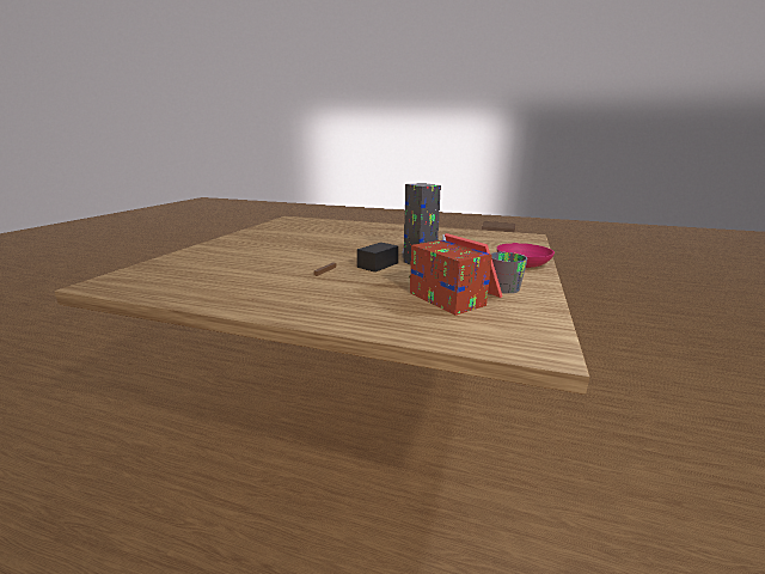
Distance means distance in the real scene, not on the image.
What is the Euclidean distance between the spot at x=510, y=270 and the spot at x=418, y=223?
around 9 inches
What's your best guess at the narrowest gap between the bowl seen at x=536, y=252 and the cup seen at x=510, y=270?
around 4 inches
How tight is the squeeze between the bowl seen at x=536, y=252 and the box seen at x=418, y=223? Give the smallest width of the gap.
around 6 inches
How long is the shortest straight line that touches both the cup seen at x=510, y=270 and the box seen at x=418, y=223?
around 6 inches
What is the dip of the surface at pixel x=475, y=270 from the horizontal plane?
around 90°
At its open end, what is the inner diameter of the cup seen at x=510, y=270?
around 3 inches
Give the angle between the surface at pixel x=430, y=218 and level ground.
around 90°
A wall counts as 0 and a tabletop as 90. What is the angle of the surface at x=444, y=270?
around 0°
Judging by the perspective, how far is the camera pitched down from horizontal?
around 20°
